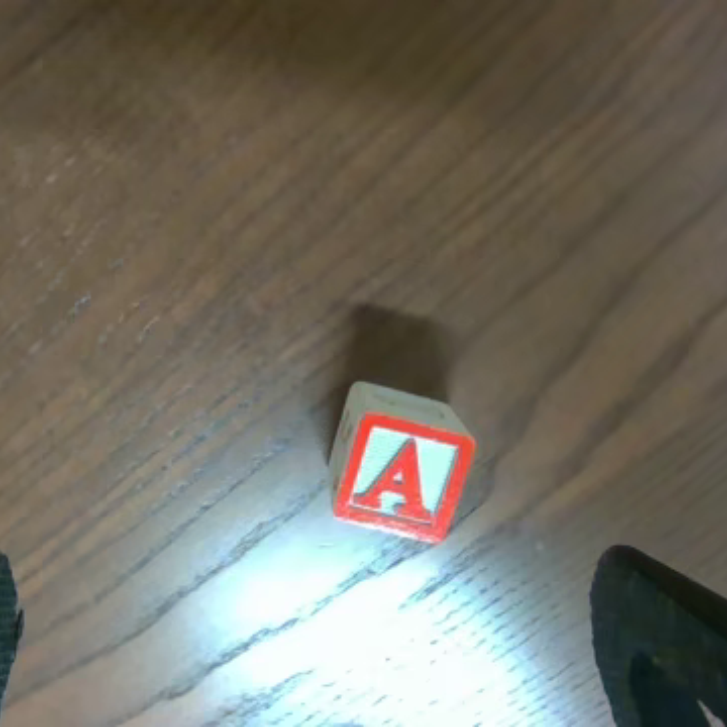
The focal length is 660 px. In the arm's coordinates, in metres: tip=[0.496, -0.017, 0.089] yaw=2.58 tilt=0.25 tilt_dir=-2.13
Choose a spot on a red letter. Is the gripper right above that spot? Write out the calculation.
Red letter: pixel (396, 481)
Spot straight below the gripper: (297, 418)
Gap right in the image ≈ 0.025 m
Gap up in the image ≈ -0.008 m
Image right, in the arm's axes = (cos(yaw), sin(yaw)) = (cos(2.58), sin(2.58)) = (-0.846, 0.533)
Image up, in the arm's axes = (-sin(yaw), cos(yaw)) = (-0.533, -0.846)
Move = gap right × image right + gap up × image up = 0.025 × (-0.846, 0.533) + (-0.008) × (-0.533, -0.846) = (-0.017, 0.020) m
Goal = tip + move = (0.496, -0.017) + (-0.017, 0.020) = (0.479, 0.003) m
Length of the move = √((-0.017)² + 0.020²) = 0.026 m
Lined up (within 0.02 m)? 0.026 ≥ 0.02, so no
